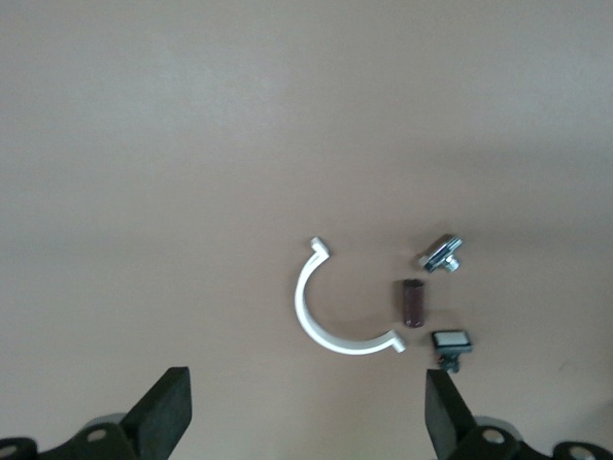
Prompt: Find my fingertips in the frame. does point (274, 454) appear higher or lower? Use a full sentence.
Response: In the frame, point (274, 454) appears lower than the fingertips.

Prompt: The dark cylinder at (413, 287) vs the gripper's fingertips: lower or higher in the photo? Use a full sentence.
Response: The dark cylinder at (413, 287) is higher in the photo.

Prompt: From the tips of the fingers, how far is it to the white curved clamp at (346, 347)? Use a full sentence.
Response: Distance from the claw tips to the white curved clamp at (346, 347) is estimated at 41.2 centimeters.

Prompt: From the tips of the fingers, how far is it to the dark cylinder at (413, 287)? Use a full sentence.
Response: Distance from the claw tips to the dark cylinder at (413, 287) is estimated at 38.4 centimeters.

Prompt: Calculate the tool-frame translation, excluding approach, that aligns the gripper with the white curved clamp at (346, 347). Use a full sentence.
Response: The gripper should go 2.9 centimeters to the right and 12.3 centimeters down.

